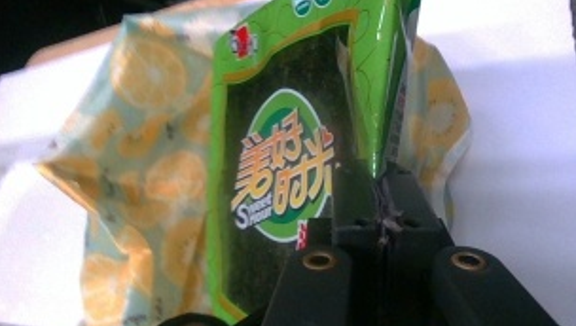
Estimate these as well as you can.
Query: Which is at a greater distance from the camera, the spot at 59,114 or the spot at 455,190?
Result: the spot at 59,114
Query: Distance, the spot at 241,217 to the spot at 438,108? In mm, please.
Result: about 126mm
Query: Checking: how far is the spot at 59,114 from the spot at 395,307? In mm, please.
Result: about 578mm
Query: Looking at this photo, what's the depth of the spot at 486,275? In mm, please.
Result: about 64mm
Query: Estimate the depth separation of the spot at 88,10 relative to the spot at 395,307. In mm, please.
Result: about 1490mm
